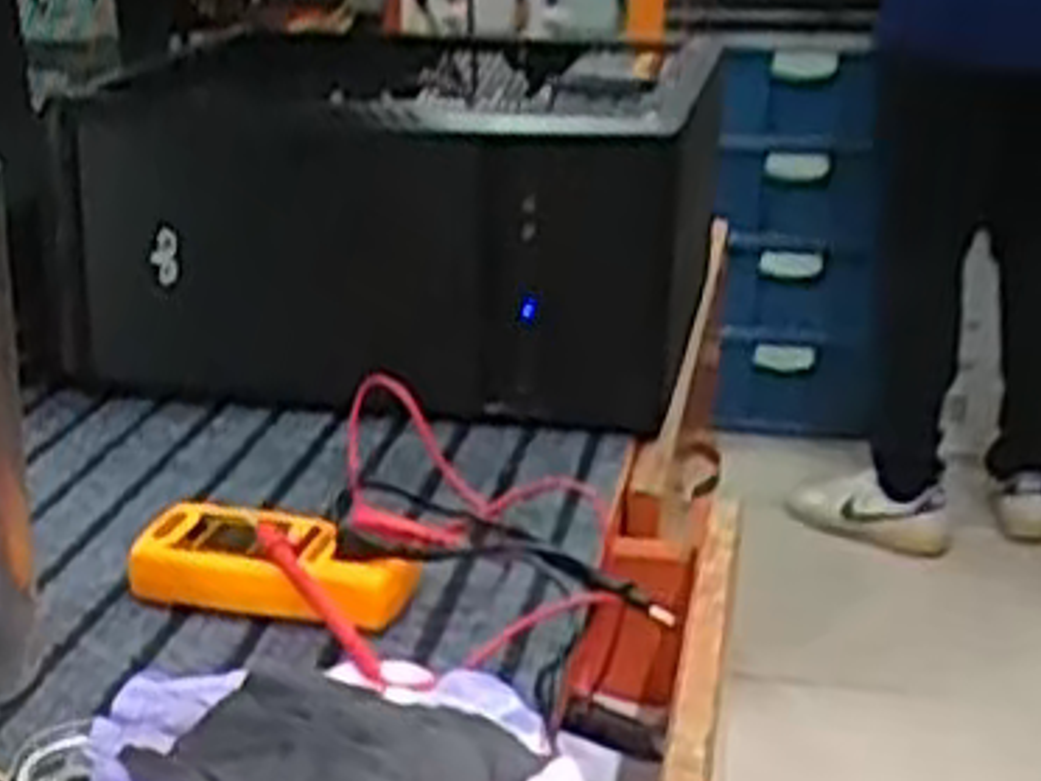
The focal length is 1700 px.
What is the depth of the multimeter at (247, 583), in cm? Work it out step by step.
Edges: (130, 545), (420, 581)
Physical size ≈ 12.3 cm
Size in pixels = √((420 − 130)² + (581 − 545)²) = 292 px
Distance = focal length × physical size ÷ size in pixels = 1700 × 12.3 ÷ 292 = 71.6 cm
